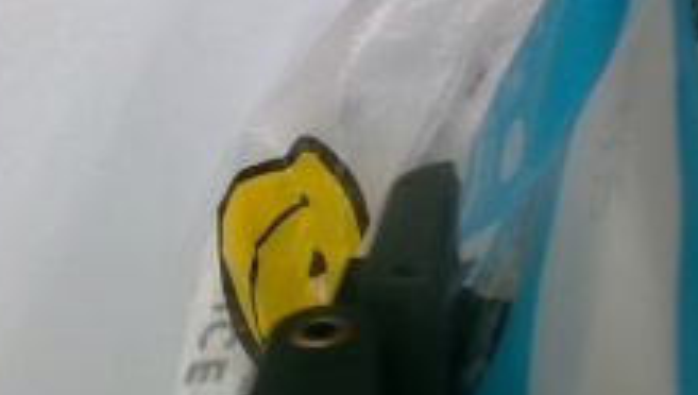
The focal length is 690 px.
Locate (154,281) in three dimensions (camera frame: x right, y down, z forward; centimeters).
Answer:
(-7.7, 3.4, 30.2)

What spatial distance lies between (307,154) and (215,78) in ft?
0.330

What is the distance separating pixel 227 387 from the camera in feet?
0.864

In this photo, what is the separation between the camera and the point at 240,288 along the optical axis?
26.3cm

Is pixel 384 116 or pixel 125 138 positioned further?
pixel 125 138

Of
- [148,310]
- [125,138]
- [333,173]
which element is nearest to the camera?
[333,173]

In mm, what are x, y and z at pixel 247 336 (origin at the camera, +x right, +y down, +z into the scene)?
(-35, 50, 261)

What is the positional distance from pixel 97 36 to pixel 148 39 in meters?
0.024

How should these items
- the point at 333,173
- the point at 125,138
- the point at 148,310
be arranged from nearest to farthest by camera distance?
1. the point at 333,173
2. the point at 148,310
3. the point at 125,138

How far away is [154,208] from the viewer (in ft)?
1.043

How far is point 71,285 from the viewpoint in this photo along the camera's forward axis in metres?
0.305

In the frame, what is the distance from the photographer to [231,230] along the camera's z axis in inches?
10.68

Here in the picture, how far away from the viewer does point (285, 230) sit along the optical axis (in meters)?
0.264

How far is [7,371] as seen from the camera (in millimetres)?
291

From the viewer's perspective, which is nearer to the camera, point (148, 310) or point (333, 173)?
point (333, 173)

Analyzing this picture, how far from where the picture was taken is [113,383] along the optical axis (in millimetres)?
285

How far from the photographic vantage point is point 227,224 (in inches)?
10.75

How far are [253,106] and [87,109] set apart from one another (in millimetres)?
75

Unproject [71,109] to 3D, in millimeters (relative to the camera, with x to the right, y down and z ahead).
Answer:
(-125, -41, 344)

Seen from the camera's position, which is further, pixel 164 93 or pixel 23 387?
pixel 164 93

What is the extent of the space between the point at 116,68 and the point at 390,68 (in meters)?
0.151

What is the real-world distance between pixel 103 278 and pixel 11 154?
0.253ft
